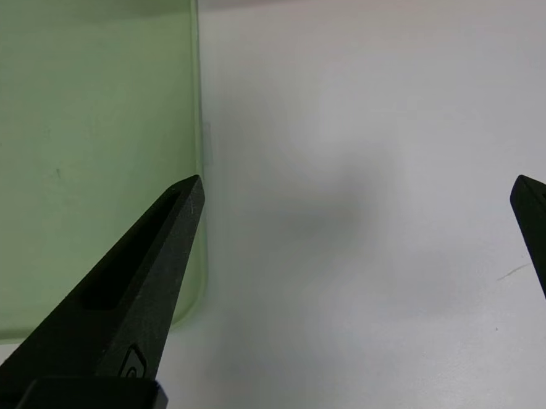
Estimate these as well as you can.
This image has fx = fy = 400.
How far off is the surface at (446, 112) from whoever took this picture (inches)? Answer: 10.3 in
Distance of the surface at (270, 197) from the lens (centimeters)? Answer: 27.7 cm
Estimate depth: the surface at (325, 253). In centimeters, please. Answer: 26.5 cm
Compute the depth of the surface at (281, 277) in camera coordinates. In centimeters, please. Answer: 26.9 cm
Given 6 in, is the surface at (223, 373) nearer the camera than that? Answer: nope
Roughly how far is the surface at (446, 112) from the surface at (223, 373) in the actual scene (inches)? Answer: 9.1 in
